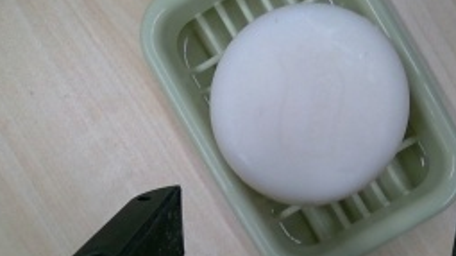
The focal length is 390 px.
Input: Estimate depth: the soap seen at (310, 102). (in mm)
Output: 121
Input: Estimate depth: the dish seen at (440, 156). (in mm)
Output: 144
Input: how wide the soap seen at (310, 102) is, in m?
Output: 0.064
